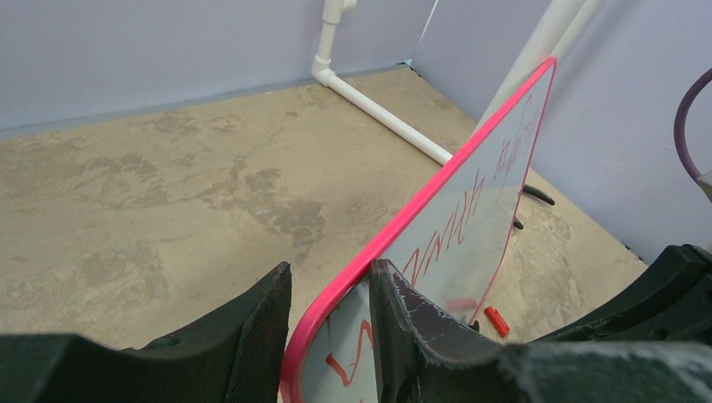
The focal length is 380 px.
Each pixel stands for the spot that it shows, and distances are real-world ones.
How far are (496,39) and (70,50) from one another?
30.62 inches

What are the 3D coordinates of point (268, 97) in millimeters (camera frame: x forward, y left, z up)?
(693, 161, 189)

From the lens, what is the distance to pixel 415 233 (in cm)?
18.3

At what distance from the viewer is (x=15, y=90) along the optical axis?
483 millimetres

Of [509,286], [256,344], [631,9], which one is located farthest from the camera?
[631,9]

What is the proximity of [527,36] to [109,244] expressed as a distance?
0.825 m

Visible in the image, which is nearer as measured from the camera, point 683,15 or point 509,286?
point 509,286

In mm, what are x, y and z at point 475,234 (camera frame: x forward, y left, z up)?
(316, -100, -28)

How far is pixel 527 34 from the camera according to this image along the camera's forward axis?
780 millimetres

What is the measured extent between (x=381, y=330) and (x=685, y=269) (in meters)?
0.209

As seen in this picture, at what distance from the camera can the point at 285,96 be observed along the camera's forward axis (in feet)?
2.339

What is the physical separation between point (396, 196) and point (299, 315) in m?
0.263

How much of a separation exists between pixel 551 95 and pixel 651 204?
0.934 feet

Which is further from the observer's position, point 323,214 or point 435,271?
point 323,214

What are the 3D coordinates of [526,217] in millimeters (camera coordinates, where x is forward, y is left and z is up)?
(684, -309, -30)

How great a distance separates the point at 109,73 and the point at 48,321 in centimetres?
35.7

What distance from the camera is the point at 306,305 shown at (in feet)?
1.463

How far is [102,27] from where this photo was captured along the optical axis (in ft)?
1.637

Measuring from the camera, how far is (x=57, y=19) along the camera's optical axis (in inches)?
18.18

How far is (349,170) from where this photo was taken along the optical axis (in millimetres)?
626

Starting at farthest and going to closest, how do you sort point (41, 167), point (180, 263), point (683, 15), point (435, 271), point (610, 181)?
point (610, 181) > point (683, 15) > point (41, 167) > point (180, 263) > point (435, 271)

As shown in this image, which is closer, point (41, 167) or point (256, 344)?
point (256, 344)

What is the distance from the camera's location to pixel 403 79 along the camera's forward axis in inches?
35.39
